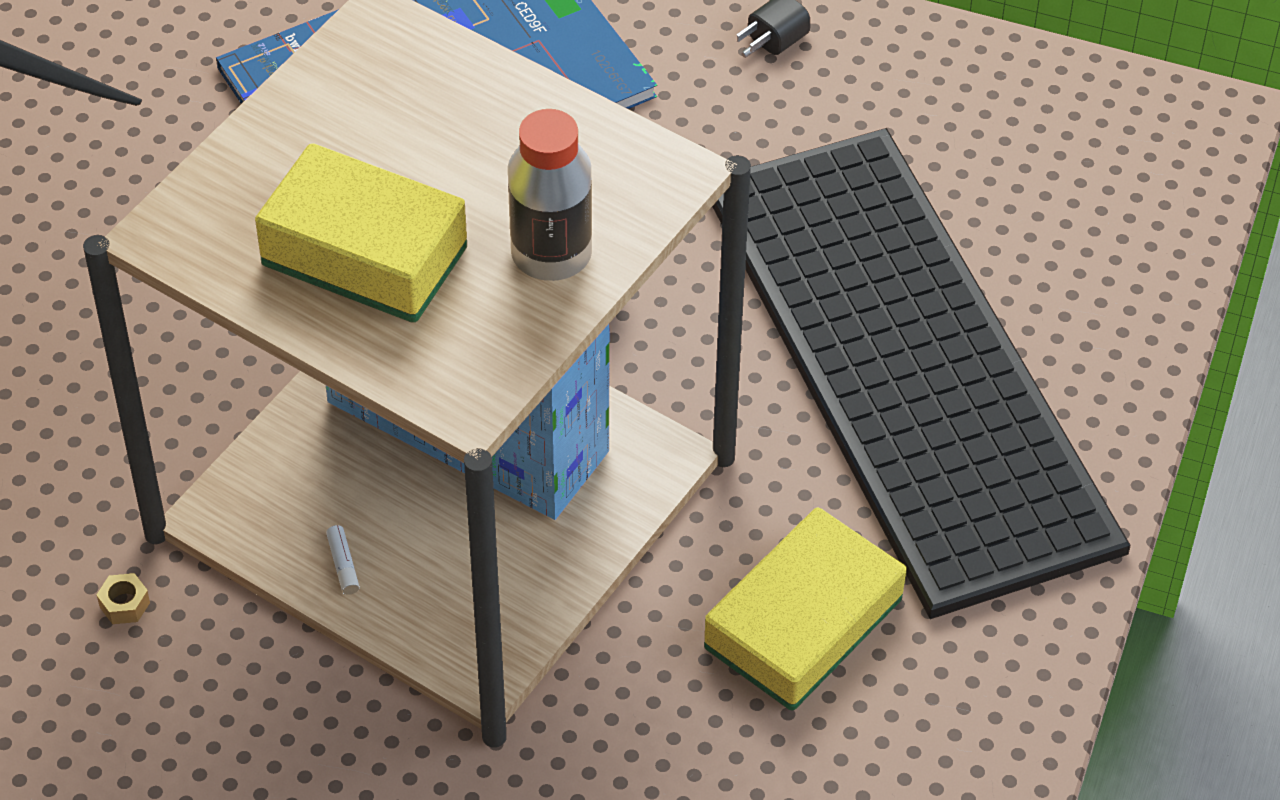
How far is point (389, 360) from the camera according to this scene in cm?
157.3

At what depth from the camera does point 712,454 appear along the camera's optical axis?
1.859 m

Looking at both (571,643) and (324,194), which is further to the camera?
(571,643)

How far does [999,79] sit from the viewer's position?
6.771ft

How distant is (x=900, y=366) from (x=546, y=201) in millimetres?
404

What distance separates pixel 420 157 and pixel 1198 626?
1.330 metres

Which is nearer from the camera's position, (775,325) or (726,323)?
(726,323)

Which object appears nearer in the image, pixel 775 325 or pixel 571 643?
pixel 571 643

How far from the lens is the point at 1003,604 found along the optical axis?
1806 mm

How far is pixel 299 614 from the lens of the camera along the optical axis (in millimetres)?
1790

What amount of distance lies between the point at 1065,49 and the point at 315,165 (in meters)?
0.673

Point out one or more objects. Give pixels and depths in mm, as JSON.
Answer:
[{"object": "keyboard", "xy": [919, 378], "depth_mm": 1887}, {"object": "bottle", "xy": [550, 197], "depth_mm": 1555}]

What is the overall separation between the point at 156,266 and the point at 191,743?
11.74 inches

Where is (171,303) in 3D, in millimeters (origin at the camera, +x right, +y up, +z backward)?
(-297, 61, -1941)

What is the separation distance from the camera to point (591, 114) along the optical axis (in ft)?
5.506

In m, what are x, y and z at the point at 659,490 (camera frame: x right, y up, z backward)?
(0.012, -0.054, -1.842)

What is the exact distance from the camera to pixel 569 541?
181.9 cm

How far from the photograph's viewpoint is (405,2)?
1.729 m
